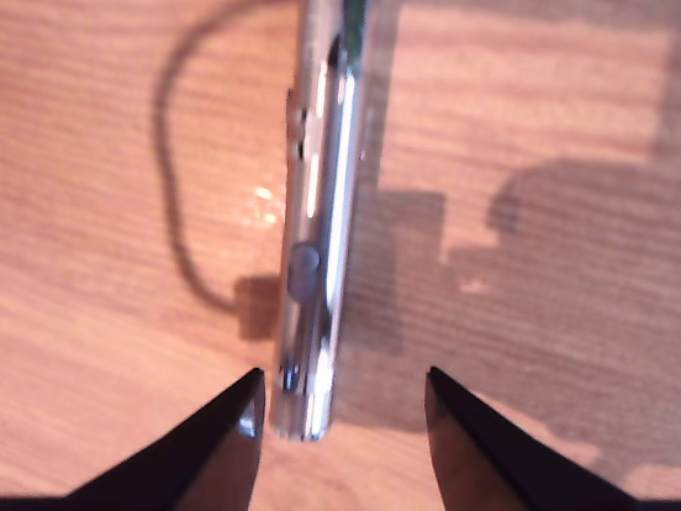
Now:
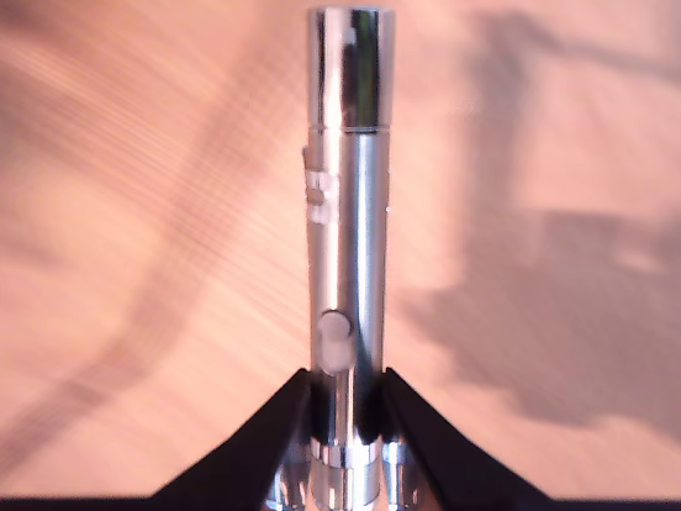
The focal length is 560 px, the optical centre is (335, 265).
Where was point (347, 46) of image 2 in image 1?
moved
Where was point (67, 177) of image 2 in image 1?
out of view
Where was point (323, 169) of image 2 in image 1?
moved
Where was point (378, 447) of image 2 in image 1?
moved
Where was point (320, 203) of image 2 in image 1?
moved
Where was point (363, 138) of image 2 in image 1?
moved
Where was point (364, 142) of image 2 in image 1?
moved
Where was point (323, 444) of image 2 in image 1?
moved
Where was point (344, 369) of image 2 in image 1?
moved
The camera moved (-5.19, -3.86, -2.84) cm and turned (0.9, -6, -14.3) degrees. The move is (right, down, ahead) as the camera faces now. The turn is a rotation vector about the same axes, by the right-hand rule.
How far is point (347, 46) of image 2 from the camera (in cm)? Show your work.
Match in image 1: it moved, so can't triangulate
Depth: about 9.2 cm
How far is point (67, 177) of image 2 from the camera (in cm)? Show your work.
Match in image 1: out of view, so can't triangulate
Depth: about 21.3 cm
